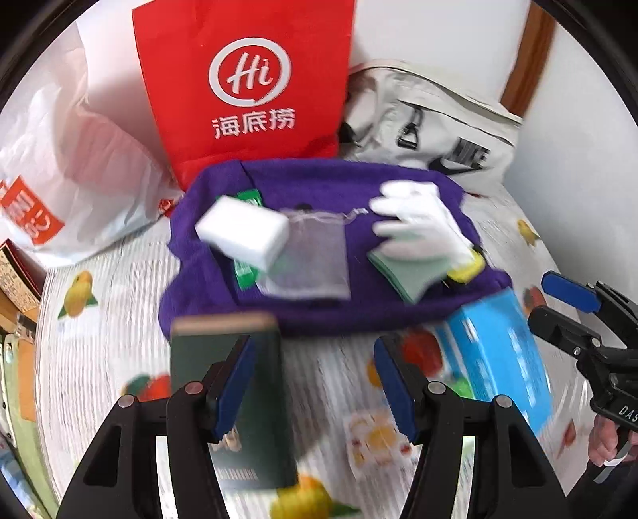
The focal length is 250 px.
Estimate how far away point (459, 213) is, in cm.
27.5
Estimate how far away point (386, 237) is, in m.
0.277
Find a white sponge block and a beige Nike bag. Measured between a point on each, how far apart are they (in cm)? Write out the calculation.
White sponge block: at (243, 234), depth ≈ 21.3 cm
Beige Nike bag: at (431, 124), depth ≈ 25.9 cm
Offset in the image plane ≈ 27.9 cm
Depth offset = 25.9 - 21.3 = 4.6 cm
Distance = √(offset in the image plane² + depth offset²) = √(27.9² + 4.6²) = 28.3 cm
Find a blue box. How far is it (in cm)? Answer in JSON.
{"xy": [499, 359], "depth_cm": 15.8}
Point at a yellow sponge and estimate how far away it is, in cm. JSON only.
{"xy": [467, 272], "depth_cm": 22.1}
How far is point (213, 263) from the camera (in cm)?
21.5
